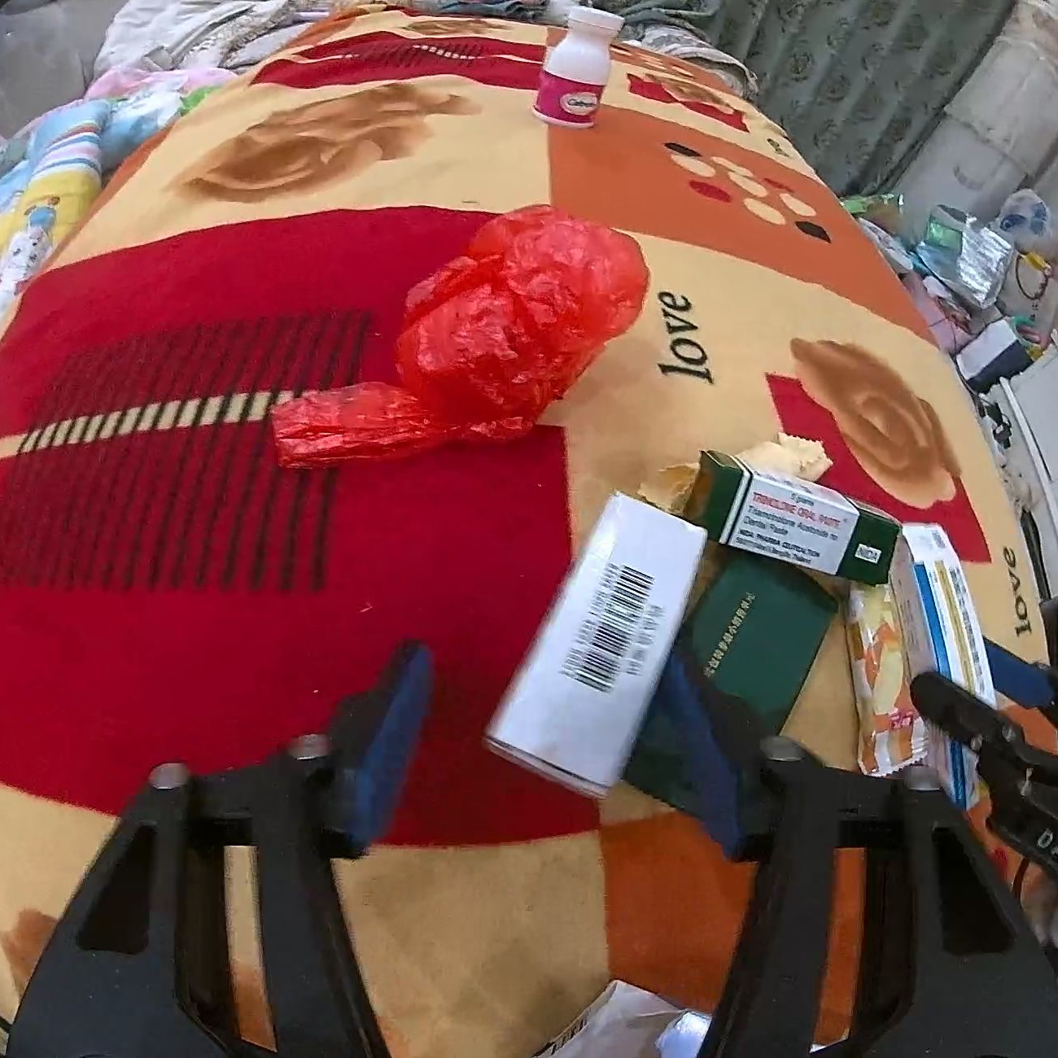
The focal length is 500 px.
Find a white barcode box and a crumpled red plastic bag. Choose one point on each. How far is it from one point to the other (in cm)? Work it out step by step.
White barcode box: at (602, 642), depth ≈ 11.2 cm
Crumpled red plastic bag: at (518, 325), depth ≈ 12.8 cm
Offset across the image ≈ 8.4 cm
Depth offset = 12.8 − 11.2 = 1.6 cm
Straight-line distance = √(offset across the image² + depth offset²) = √(8.4² + 1.6²) = 8.6 cm
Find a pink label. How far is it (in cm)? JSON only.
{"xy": [567, 101], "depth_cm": 27.3}
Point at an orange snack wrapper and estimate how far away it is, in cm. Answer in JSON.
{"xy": [882, 675], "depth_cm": 14.1}
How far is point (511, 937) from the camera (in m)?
0.103
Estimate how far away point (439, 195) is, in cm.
21.7
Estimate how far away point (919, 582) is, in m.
0.155
